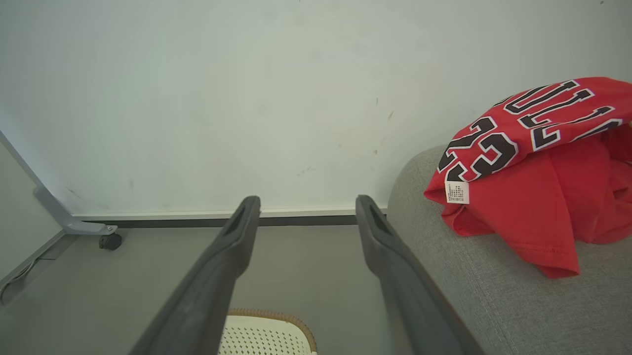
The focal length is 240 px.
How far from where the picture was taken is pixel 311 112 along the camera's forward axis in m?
0.555

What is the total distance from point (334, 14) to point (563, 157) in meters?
0.433

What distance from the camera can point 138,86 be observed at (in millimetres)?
554

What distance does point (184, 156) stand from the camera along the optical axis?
656 millimetres

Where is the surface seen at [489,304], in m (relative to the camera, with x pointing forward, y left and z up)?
(0.225, -0.166, -0.105)

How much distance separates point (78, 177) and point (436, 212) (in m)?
1.026

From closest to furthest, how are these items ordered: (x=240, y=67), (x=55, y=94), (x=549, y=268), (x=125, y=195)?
1. (x=549, y=268)
2. (x=240, y=67)
3. (x=55, y=94)
4. (x=125, y=195)

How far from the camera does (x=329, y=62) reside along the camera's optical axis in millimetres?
491

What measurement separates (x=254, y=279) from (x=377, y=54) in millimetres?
610

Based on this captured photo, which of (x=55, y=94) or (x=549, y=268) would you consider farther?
(x=55, y=94)

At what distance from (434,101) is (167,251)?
85.6 centimetres

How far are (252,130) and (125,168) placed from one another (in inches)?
17.13

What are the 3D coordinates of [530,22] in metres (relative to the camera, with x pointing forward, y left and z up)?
(0.410, -0.391, 0.321)

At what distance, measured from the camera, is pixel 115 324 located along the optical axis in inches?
22.58

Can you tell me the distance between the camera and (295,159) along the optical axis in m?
0.630

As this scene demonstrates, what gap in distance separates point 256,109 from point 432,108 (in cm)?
40.2

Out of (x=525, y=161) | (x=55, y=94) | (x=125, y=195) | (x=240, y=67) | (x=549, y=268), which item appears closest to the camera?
(x=549, y=268)

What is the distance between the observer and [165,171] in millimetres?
692

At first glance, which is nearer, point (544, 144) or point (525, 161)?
point (544, 144)

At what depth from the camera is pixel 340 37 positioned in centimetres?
46.3

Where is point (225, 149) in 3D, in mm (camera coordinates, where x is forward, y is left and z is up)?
(631, 245, 126)

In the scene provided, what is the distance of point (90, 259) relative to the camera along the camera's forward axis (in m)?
0.745

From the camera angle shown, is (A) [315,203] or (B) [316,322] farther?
(A) [315,203]
